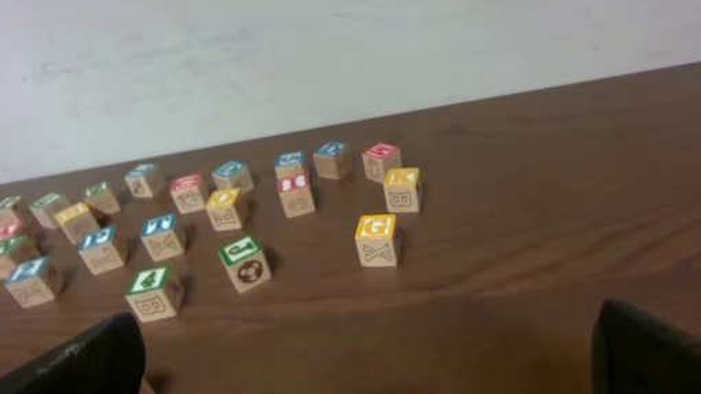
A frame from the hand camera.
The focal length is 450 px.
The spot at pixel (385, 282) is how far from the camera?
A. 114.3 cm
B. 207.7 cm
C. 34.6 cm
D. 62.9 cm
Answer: C
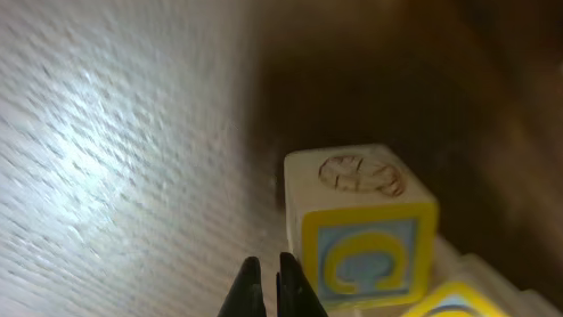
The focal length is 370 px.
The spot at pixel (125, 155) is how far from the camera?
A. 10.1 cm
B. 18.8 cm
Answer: A
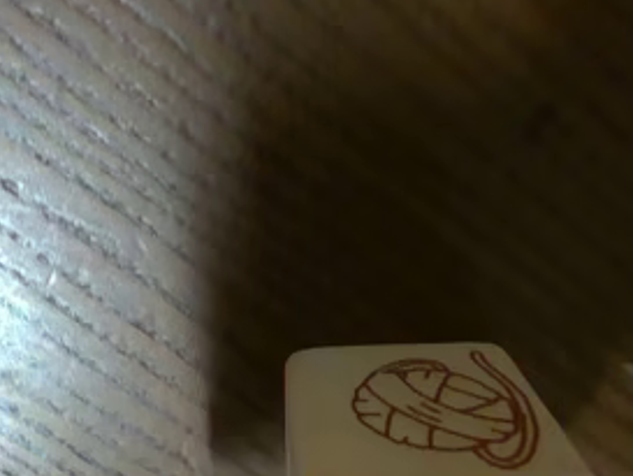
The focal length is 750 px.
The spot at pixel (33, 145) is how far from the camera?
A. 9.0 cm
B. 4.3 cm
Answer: A
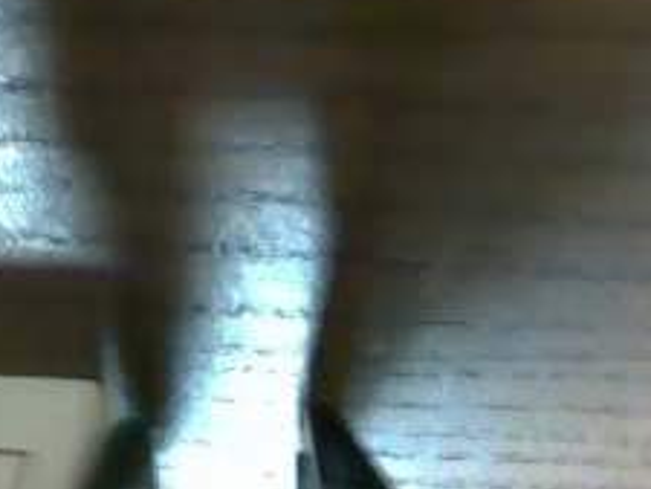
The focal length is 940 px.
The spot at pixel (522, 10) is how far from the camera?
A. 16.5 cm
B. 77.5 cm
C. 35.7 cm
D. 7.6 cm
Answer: D
